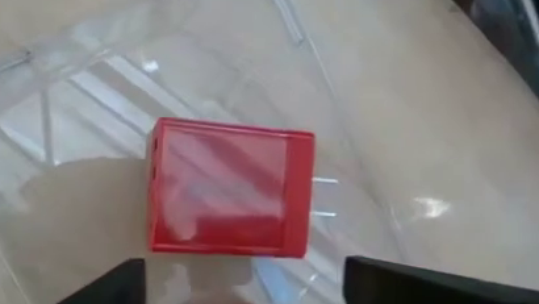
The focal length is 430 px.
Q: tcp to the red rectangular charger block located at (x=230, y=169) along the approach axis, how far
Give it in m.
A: around 0.046 meters
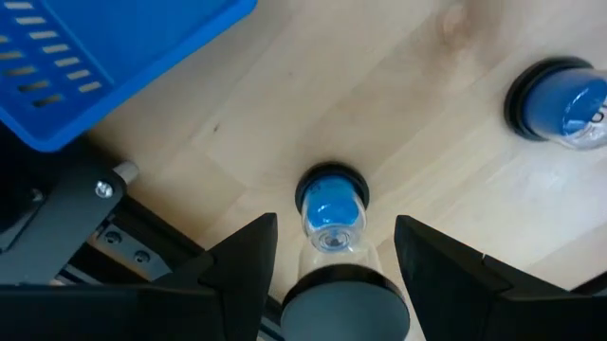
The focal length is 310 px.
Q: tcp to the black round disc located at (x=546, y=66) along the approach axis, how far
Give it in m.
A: around 0.075 meters
